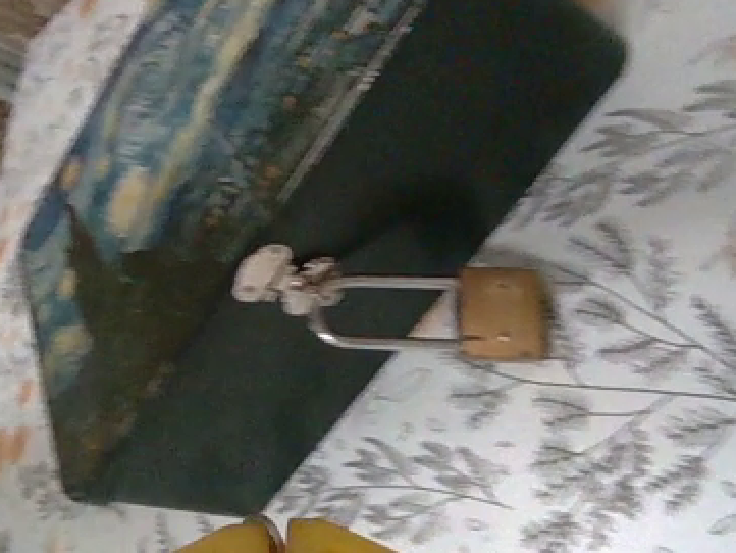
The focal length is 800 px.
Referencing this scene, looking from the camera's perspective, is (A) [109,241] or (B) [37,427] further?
(B) [37,427]

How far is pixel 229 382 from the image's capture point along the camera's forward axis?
274 mm

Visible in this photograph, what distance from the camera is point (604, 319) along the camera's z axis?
0.25m

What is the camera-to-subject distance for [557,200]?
0.28m

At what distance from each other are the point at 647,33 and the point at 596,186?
5.3 centimetres

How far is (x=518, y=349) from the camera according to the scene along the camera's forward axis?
25.5cm

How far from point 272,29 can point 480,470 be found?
0.16 metres

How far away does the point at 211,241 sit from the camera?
26.0 cm

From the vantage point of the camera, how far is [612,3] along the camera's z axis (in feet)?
0.93

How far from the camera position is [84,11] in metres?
0.69

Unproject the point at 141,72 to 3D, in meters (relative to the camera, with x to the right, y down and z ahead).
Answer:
(-0.099, -0.090, 0.340)

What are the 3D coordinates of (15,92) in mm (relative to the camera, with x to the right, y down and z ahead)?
(-397, -207, 852)

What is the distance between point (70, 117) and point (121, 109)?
33.3 centimetres

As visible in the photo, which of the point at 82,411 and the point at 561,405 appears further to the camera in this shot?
the point at 82,411

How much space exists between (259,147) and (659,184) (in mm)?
123

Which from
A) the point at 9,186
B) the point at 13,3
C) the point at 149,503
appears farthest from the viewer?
the point at 13,3

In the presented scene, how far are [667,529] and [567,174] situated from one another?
115mm

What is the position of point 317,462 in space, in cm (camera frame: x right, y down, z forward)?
(-2.1, 7.4, 32.1)

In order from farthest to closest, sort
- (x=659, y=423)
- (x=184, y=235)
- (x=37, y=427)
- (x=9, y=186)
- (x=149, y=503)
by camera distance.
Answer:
(x=9, y=186), (x=37, y=427), (x=149, y=503), (x=184, y=235), (x=659, y=423)

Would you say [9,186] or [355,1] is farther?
[9,186]

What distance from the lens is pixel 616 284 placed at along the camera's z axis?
25.2 cm

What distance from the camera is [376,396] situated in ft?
1.01

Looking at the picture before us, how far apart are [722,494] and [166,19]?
0.896ft
